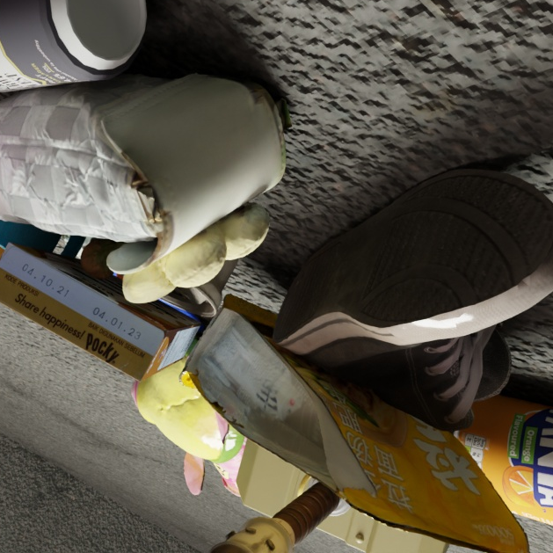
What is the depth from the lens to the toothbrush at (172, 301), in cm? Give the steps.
Edges: (131, 304), (203, 330)
True span across the line of sight ≈ 6.7 cm
Span in the image = sqrt((203 - 131)^2 + (330 - 304)^2) = 77 px
Focal length ≈ 810 px
Distance = focal length * true span / span in the image = 810 * 6.7 / 77 = 70.5 cm
